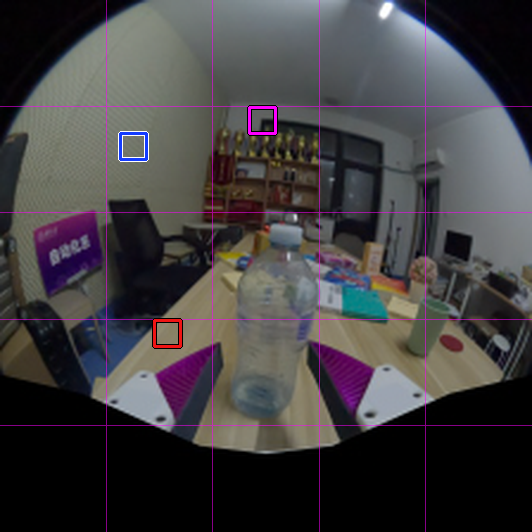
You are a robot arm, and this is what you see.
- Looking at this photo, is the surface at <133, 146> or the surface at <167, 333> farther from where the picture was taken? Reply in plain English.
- Between the surface at <167, 333> and the surface at <133, 146>, the one that lies farther from the camera is the surface at <133, 146>.
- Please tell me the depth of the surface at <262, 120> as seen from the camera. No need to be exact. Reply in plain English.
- Measured from the camera, the surface at <262, 120> is 3.1 meters away.
